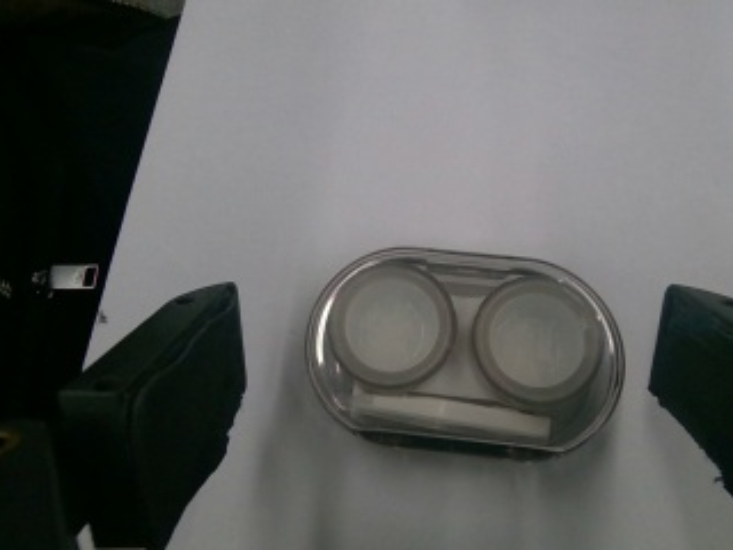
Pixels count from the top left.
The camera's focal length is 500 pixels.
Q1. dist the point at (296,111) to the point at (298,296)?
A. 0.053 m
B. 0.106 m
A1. A. 0.053 m

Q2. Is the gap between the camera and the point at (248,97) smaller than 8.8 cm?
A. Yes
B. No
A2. B. No

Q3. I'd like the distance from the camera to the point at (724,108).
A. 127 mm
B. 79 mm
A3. A. 127 mm

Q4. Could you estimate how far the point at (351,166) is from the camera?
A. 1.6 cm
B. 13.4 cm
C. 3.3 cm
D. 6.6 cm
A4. B. 13.4 cm

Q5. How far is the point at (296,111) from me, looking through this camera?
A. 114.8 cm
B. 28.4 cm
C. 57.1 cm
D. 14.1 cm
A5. D. 14.1 cm

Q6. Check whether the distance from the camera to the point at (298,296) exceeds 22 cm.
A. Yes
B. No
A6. B. No

